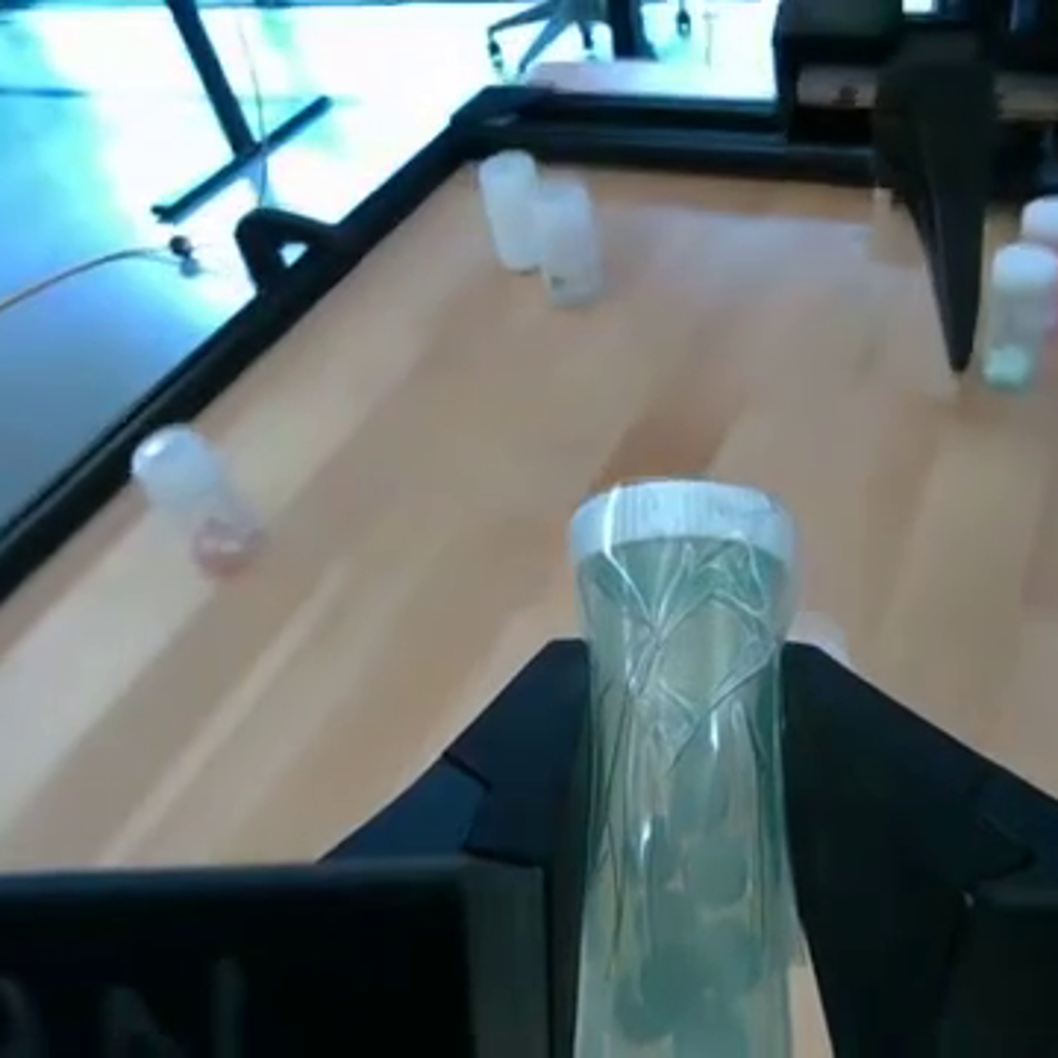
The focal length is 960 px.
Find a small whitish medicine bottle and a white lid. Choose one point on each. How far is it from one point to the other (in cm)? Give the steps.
Small whitish medicine bottle: pixel (180, 480), depth ≈ 41.0 cm
White lid: pixel (650, 509), depth ≈ 10.6 cm
Offset across the image ≈ 19.0 cm
Depth offset = 41.0 - 10.6 = 30.4 cm
Total distance = √(offset across the image² + depth offset²) = √(19.0² + 30.4²) = 35.8 cm
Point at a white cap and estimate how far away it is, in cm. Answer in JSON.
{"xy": [1024, 268], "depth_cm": 41.3}
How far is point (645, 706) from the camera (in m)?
0.101
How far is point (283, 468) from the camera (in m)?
0.490
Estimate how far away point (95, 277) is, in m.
2.610
